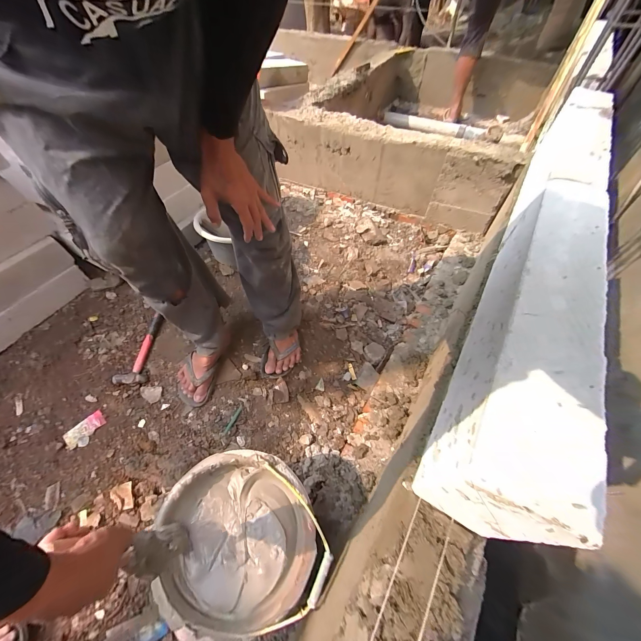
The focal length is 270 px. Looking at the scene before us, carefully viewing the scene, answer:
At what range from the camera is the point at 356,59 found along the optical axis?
1665mm

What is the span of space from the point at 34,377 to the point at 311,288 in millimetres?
884

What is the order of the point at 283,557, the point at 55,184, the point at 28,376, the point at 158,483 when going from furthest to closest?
the point at 28,376 > the point at 158,483 > the point at 283,557 > the point at 55,184

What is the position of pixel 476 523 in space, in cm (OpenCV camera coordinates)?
(17.9, 23.3, 31.4)

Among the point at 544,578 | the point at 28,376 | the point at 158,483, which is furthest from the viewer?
the point at 544,578

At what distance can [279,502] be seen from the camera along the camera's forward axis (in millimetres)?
537

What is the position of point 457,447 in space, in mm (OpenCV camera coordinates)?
(145, 134, 288)

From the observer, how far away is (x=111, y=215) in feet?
1.403

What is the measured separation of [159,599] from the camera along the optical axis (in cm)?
43.3

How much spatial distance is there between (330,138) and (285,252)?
2.507 feet

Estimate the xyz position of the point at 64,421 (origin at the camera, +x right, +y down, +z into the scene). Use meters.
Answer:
(-0.692, 0.272, 0.740)

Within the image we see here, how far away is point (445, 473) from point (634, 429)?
105.5 cm

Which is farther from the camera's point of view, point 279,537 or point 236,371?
point 236,371

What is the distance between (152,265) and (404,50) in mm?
2070

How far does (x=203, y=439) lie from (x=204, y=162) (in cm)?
65.9

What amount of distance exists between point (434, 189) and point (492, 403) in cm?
104.4

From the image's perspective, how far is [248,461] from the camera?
1.808ft

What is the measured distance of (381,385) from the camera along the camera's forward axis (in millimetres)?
799

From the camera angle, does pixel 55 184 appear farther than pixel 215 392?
No

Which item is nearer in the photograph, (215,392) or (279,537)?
(279,537)

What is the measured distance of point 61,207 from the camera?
41.6cm

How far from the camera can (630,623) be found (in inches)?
26.66

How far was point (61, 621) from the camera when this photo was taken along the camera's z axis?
536 mm
